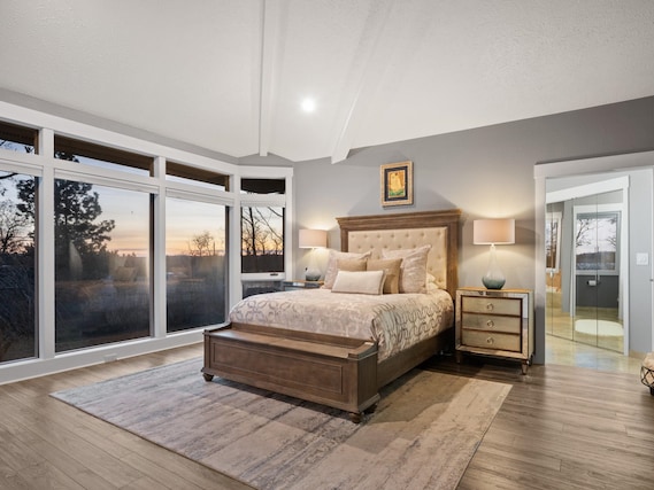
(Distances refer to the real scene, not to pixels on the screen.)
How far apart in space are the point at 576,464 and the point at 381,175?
383 centimetres

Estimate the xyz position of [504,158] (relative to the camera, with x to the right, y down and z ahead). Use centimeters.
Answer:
(203, -99, 441)

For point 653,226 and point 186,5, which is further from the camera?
point 653,226

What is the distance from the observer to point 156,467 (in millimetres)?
2075

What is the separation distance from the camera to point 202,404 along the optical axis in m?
2.95

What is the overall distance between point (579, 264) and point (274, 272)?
4.35 meters

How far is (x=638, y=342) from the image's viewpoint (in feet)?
14.5

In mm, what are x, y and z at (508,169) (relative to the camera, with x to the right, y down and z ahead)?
(2074, -868, 4385)

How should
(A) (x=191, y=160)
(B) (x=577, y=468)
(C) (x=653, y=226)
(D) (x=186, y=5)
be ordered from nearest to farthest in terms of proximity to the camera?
(B) (x=577, y=468)
(D) (x=186, y=5)
(C) (x=653, y=226)
(A) (x=191, y=160)

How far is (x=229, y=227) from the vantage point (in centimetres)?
580

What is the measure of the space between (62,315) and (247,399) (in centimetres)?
237

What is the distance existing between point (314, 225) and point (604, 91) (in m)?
3.75

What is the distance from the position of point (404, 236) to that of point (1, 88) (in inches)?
174

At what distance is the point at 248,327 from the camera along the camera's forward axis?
140 inches

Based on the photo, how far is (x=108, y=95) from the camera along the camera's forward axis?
385cm

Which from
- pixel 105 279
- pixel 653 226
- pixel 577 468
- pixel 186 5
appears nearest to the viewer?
pixel 577 468

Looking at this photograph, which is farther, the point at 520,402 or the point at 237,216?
the point at 237,216

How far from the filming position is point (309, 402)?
3020 millimetres

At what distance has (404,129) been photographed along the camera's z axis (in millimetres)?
4799

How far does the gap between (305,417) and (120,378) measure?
6.53ft

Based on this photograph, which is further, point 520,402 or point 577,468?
point 520,402

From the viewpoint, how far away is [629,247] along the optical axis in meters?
4.52

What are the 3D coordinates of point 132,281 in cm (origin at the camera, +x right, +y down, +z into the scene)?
(-240, 45, 467)
